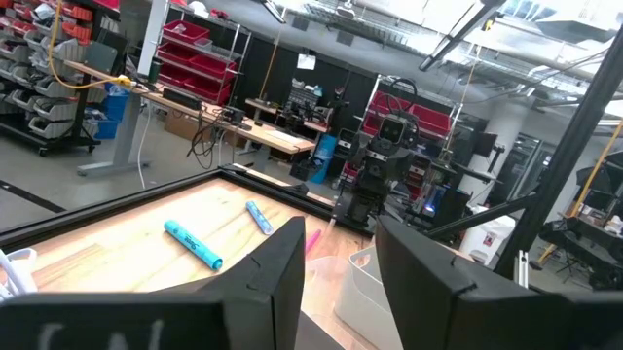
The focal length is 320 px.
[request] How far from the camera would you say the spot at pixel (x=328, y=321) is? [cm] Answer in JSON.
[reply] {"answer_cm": 41.0}
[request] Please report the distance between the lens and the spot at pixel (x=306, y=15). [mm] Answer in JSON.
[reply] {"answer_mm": 4840}
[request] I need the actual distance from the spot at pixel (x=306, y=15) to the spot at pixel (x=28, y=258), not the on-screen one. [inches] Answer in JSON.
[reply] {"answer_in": 205.9}
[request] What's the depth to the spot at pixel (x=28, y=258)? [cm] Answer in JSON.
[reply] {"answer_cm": 30.2}
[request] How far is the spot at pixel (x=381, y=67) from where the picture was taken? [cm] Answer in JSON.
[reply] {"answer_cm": 483.2}
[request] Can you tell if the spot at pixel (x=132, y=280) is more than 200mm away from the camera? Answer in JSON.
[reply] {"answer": true}
